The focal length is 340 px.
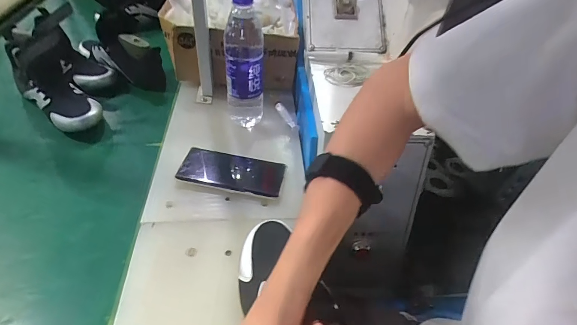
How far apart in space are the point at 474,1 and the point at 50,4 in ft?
4.228

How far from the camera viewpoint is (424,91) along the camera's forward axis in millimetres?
279

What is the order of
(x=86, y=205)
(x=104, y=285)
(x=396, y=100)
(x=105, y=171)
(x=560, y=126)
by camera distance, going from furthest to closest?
(x=105, y=171) → (x=86, y=205) → (x=104, y=285) → (x=396, y=100) → (x=560, y=126)

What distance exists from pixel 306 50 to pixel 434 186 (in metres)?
0.358

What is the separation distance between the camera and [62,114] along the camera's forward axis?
639mm

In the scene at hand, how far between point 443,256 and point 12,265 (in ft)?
2.141

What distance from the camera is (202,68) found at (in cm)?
67.8

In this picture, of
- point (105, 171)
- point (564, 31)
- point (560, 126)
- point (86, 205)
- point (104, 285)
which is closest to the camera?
point (564, 31)

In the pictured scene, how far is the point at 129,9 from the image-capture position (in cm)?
99.4

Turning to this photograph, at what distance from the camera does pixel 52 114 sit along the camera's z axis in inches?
25.00

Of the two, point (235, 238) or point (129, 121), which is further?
point (129, 121)

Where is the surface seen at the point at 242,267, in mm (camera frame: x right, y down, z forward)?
(-53, 121, 395)

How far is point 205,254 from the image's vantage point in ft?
1.453

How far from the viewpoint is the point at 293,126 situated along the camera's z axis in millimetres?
625

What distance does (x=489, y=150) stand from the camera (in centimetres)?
27.0

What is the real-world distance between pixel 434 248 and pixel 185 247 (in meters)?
0.414

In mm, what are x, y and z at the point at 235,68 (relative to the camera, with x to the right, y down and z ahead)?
(-86, -152, 554)

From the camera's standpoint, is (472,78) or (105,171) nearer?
(472,78)

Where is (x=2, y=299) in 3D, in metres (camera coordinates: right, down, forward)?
(-0.358, 0.172, 0.429)

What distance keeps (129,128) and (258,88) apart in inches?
11.12

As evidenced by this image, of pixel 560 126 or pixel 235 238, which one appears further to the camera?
pixel 235 238

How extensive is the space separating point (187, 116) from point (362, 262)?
1.310 ft

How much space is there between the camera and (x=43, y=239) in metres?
0.500
